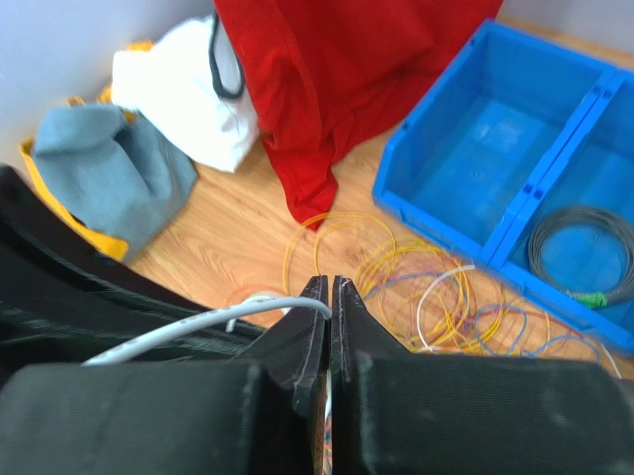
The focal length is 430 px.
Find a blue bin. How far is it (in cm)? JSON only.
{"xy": [479, 140], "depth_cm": 55.4}
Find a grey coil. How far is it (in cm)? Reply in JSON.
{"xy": [575, 215], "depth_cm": 48.6}
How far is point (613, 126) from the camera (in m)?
0.481
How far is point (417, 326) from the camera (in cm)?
48.5
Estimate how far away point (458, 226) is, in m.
0.516
